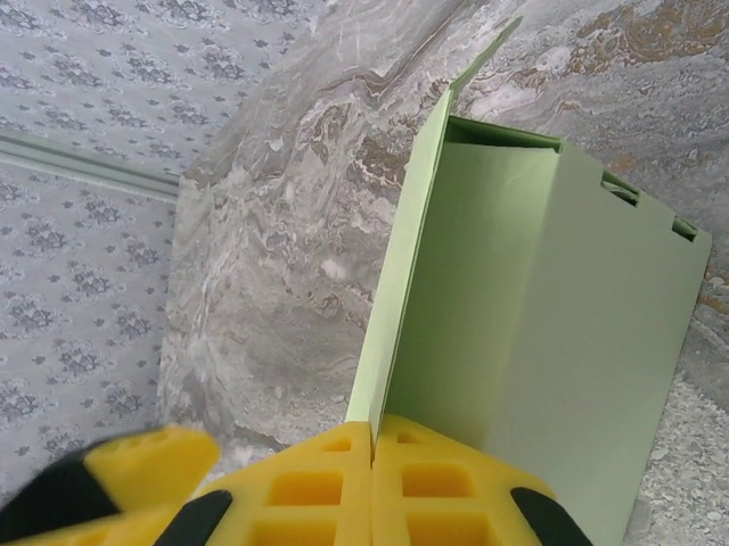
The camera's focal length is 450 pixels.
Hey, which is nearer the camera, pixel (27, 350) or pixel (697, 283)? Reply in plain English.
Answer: Weighing pixel (27, 350) against pixel (697, 283) for camera distance, the nearer is pixel (697, 283).
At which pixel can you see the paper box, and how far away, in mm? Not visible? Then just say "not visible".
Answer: (535, 296), 89 mm
